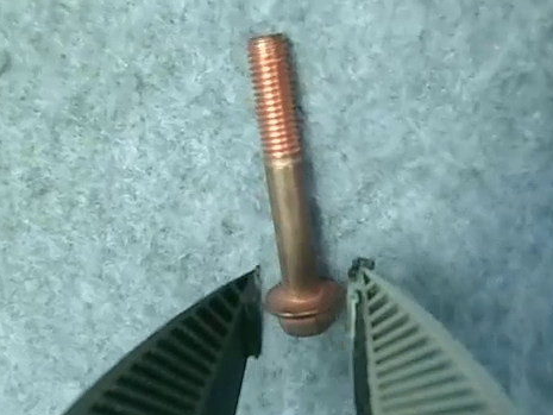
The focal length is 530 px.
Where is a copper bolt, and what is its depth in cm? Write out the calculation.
Position in the image: (288, 183)
Edge pixels: (285, 36), (307, 335)
Size in pixels = √((307 − 285)² + (335 − 36)²) = 300 px
Actual size ≈ 7.4 cm
Distance = focal length × actual size ÷ size in pixels = 530 × 7.4 ÷ 300 = 13.1 cm
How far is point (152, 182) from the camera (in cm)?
14.2
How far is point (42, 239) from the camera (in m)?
0.151
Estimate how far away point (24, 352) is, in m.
0.166
